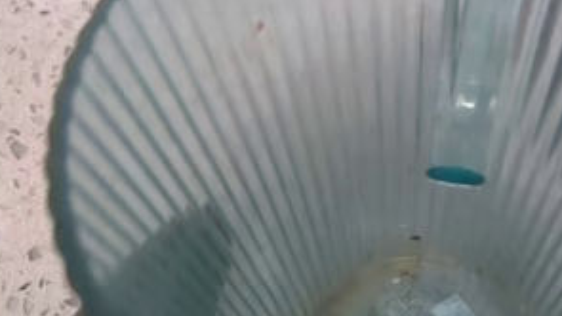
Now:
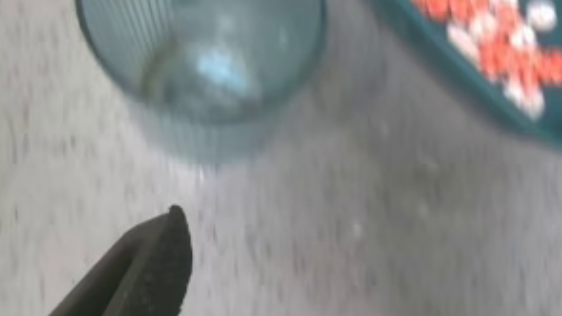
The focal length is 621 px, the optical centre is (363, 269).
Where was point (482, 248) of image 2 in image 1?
out of view
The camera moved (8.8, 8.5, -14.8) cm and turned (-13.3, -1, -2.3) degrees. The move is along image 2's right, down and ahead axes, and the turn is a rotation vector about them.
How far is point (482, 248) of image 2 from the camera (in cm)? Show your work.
Same point in image 1: out of view, so can't triangulate
Estimated depth ≈ 34.7 cm
